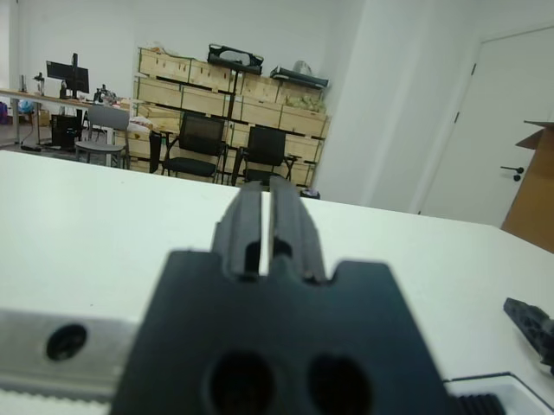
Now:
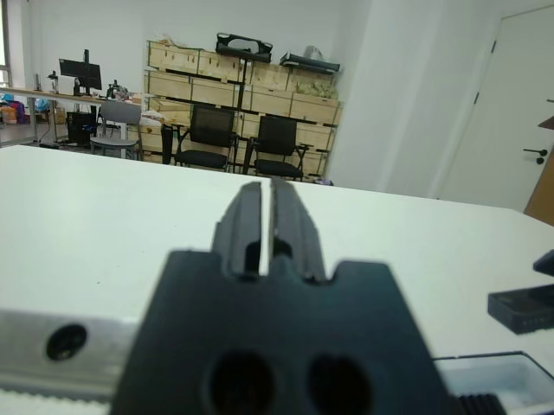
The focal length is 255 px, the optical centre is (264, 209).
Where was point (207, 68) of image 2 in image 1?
[198, 77]
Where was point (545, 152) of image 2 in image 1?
[522, 170]
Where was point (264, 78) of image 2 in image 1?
[254, 89]
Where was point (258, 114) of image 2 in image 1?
[248, 124]
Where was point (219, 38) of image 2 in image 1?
[211, 49]
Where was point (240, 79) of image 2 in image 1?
[230, 90]
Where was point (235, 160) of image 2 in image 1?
[224, 169]
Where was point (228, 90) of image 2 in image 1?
[218, 99]
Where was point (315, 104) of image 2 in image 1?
[304, 117]
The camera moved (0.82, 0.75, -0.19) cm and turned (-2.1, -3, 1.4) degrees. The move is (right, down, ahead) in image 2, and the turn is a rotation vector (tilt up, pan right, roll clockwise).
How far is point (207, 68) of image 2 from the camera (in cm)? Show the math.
In image 1: (198, 77)
Lens distortion: small
With the camera's turn undone = (198, 77) rotated by (2.1, 3, -1.4) degrees = (208, 68)
Parallax in x = 208 − 207 = 1 px, too small to triangulate
Depth ≈ 278.3 cm
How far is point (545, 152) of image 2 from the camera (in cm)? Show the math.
In image 1: (522, 170)
Lens distortion: too large to triangulate
Depth ≈ 159.8 cm
